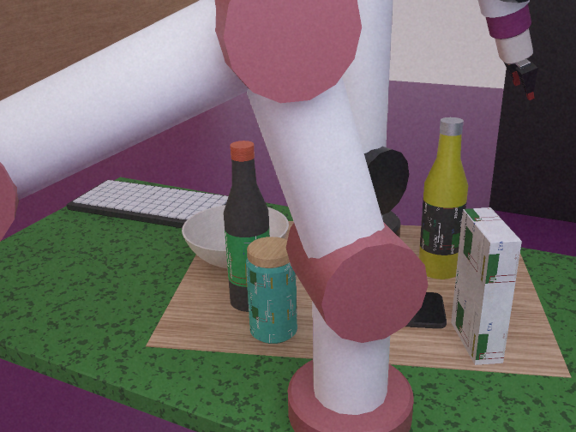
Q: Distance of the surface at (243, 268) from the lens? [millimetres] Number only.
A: 825
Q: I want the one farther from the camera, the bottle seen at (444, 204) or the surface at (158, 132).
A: bottle seen at (444, 204)
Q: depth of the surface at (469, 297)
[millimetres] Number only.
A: 748
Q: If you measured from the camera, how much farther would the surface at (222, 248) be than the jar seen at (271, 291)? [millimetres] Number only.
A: 267
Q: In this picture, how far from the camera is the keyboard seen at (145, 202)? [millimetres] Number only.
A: 1162
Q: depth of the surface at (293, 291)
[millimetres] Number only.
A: 767
